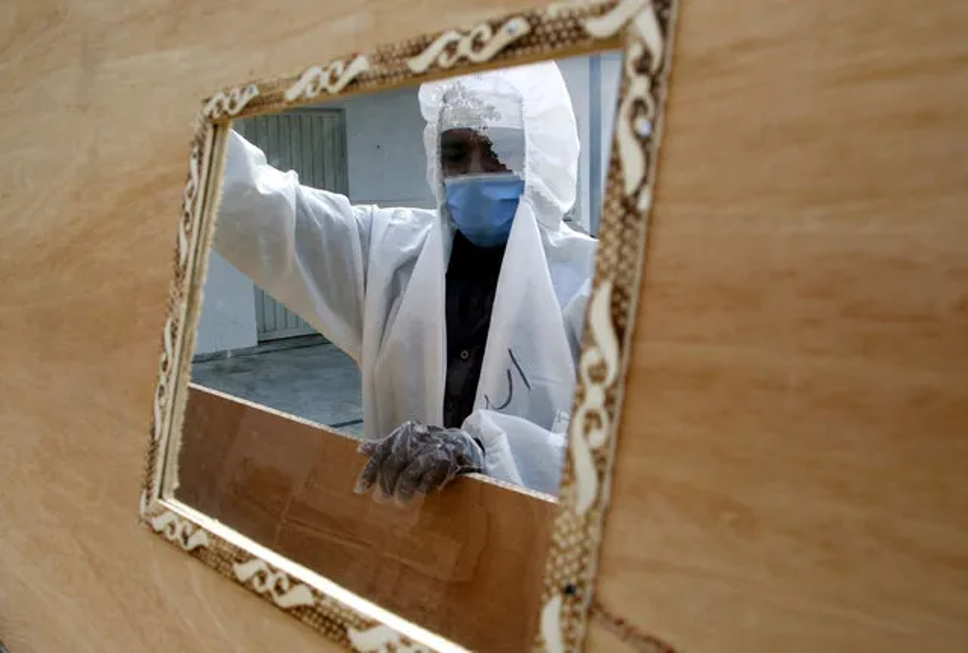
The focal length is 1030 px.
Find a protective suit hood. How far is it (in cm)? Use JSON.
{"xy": [512, 111], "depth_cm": 168.3}
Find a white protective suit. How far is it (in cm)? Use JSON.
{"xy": [409, 271], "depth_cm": 176.7}
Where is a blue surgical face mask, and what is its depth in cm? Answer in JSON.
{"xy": [484, 205], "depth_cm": 169.1}
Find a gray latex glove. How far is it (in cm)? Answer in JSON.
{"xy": [417, 461], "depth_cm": 117.5}
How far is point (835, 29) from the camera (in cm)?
74.8
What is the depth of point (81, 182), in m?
1.125
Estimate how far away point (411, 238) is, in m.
1.768
